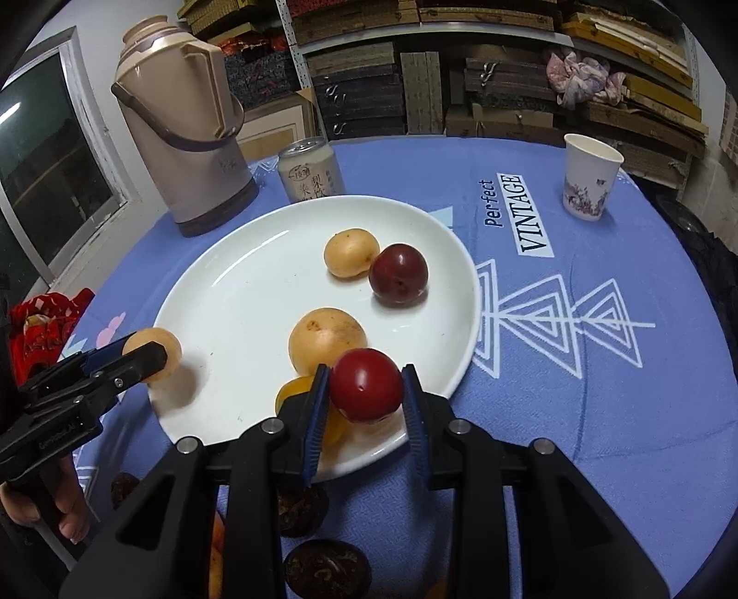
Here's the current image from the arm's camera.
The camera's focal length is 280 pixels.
the surface at column 357, row 380 or the surface at column 414, row 330 farther away:
The surface at column 414, row 330.
closer to camera (the surface at column 202, row 224 vs the surface at column 201, row 388):
The surface at column 201, row 388.
lens-to-surface at column 341, row 123 distance:
113.1 centimeters.
the surface at column 347, row 107 depth (from camera):
105.5 centimeters.
